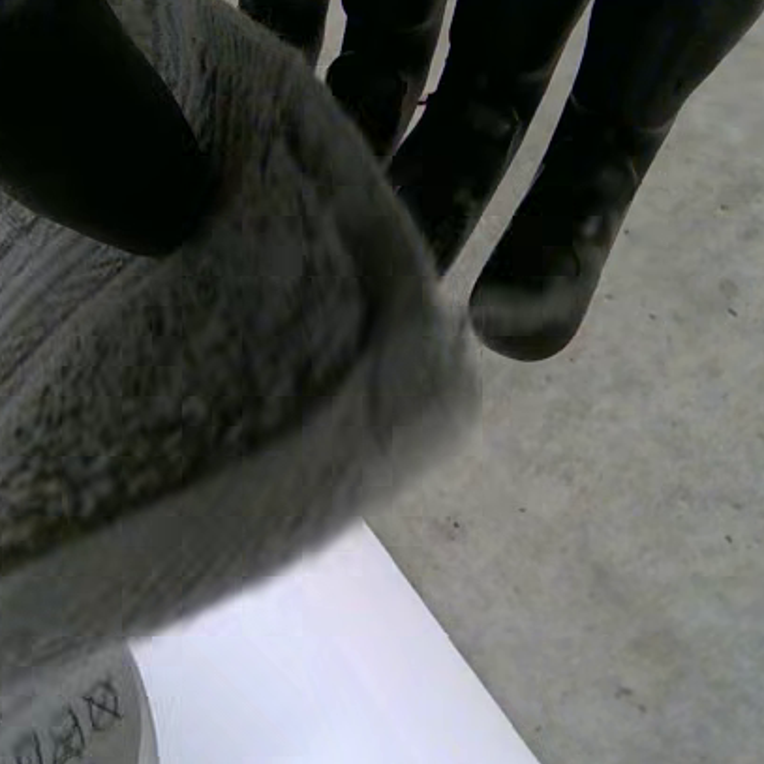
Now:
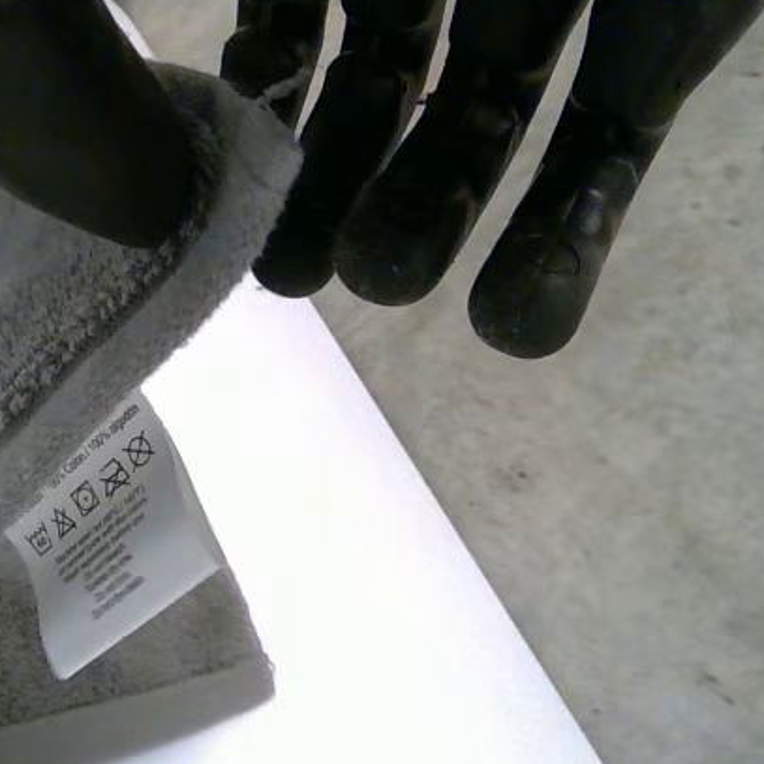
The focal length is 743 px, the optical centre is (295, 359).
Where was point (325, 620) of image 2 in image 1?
[278, 689]
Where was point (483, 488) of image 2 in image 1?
[426, 539]
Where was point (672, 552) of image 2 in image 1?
[586, 585]
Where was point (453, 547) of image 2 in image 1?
[403, 594]
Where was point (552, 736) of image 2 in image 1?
[495, 755]
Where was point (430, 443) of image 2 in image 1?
[378, 502]
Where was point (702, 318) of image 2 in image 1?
[592, 381]
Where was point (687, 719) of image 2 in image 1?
[611, 728]
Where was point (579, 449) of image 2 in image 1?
[502, 500]
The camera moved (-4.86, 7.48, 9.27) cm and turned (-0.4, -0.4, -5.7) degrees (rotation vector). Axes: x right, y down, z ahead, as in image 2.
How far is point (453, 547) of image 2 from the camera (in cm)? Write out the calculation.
Same point in image 1: (403, 594)
Lens distortion: small
Corrected for the turn = (403, 594) rotated by (0.4, 0.4, 5.7) degrees = (384, 598)
Disparity in x = 384 - 453 = -69 px
Pixels from centre = 384 - 295 = 89 px
Depth = (focal length × move right - pixels from centre × move ahead) / disparity = (743 × (-4.86) - 89 × 9.27) / (-69) = (-3610.98 - 825.03) / (-69) = -4436.01 / (-69) = 64.3 cm
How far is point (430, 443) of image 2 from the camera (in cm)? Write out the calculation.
Same point in image 1: (378, 502)
Lens distortion: small
Corrected for the turn = (378, 502) rotated by (0.4, 0.4, 5.7) degrees = (369, 505)
Disparity in y = 505 - 443 = 62 px
Pixels from centre = 505 - 359 = 146 px
Depth = (focal length × move down - pixels from centre × move ahead) / disparity = (743 × 7.48 - 146 × 9.27) / 62 = (5557.64 - 1353.42) / 62 = 4204.22 / 62 = 67.8 cm
